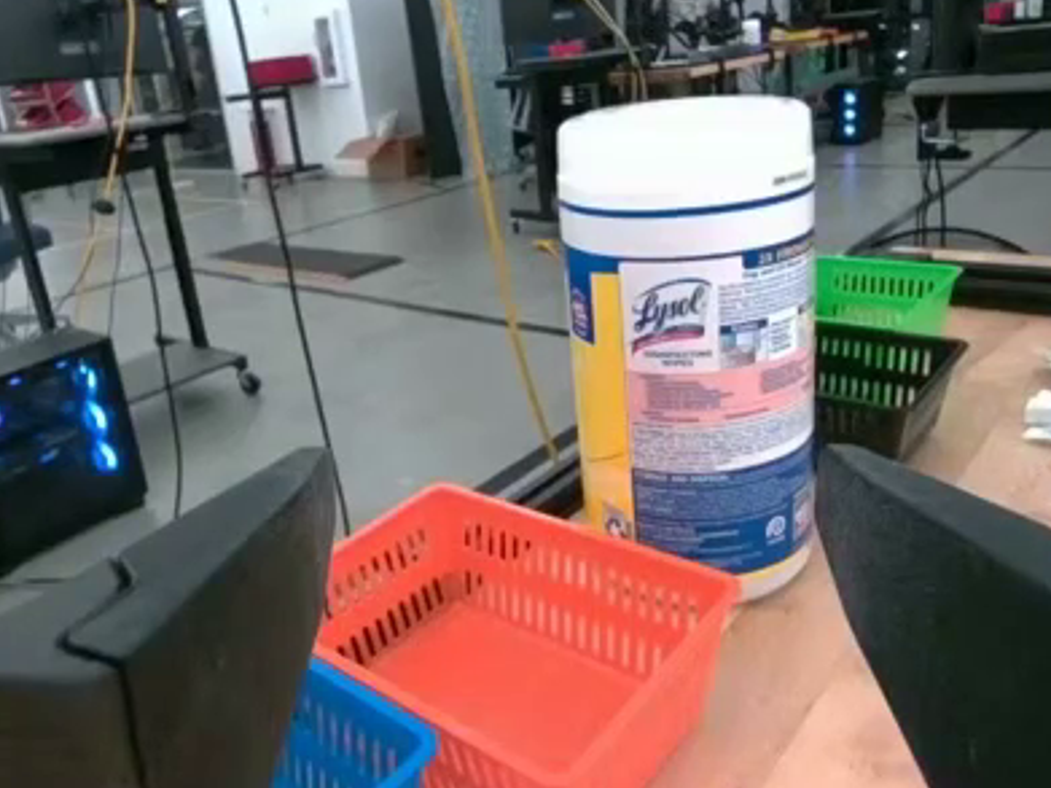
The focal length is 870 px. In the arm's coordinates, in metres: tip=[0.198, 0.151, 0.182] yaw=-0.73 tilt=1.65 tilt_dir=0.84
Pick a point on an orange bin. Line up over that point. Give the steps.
Orange bin: at (528, 627)
Going straight down, the gripper lands: below the picture
Gap right in the picture: about -0.018 m
Gap up in the picture: about 0.229 m
Picture right, in the arm's axes = (cos(yaw), sin(yaw)) = (cos(-0.73), sin(-0.73)) = (0.745, -0.667)
Picture up, in the arm's axes = (-sin(yaw), cos(yaw)) = (0.667, 0.745)
Move = gap right * picture right + gap up * picture up = -0.018 * (0.745, -0.667) + 0.229 * (0.667, 0.745) = (0.139, 0.183) m
Target = tip + move = (0.198, 0.151) + (0.139, 0.183) = (0.337, 0.334) m
Length of the move = sqrt(0.139^2 + 0.183^2) = 0.230 m
Lined up already (within 0.02 m)? 0.230 >= 0.02, so no
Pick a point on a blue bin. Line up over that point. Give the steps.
Blue bin: at (361, 749)
Going straight down, the gripper lands: below the picture
Gap right in the picture: about -0.070 m
Gap up in the picture: about 0.123 m
Picture right, in the arm's axes = (cos(yaw), sin(yaw)) = (cos(-0.73), sin(-0.73)) = (0.745, -0.667)
Picture up, in the arm's axes = (-sin(yaw), cos(yaw)) = (0.667, 0.745)
Move = gap right * picture right + gap up * picture up = -0.070 * (0.745, -0.667) + 0.123 * (0.667, 0.745) = (0.030, 0.138) m
Target = tip + move = (0.198, 0.151) + (0.030, 0.138) = (0.228, 0.289) m
Length of the move = sqrt(0.030^2 + 0.138^2) = 0.141 m
Lined up already (within 0.02 m)? 0.141 >= 0.02, so no
